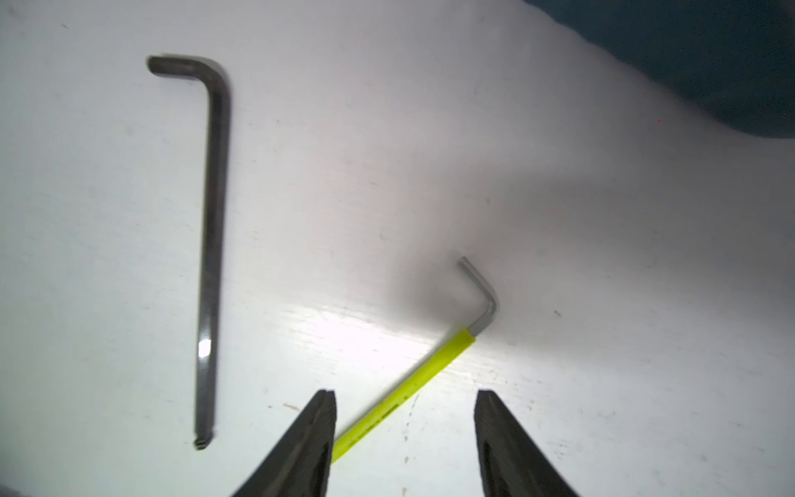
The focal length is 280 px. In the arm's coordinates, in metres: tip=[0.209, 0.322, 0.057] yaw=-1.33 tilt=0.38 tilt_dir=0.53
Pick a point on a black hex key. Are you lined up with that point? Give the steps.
Black hex key: pixel (213, 240)
Spot straight below the gripper: (411, 339)
Gap right in the image ~ -0.107 m
Gap up in the image ~ 0.048 m
Image right, in the arm's axes = (cos(yaw), sin(yaw)) = (cos(-1.33), sin(-1.33)) = (0.238, -0.971)
Image up, in the arm's axes = (-sin(yaw), cos(yaw)) = (0.971, 0.238)
Move = gap right * image right + gap up * image up = -0.107 * (0.238, -0.971) + 0.048 * (0.971, 0.238) = (0.021, 0.115) m
Goal = tip + move = (0.209, 0.322) + (0.021, 0.115) = (0.230, 0.437) m
Distance to move = sqrt(0.021**2 + 0.115**2) = 0.117 m
Lined up (within 0.02 m)? 0.117 >= 0.02, so no
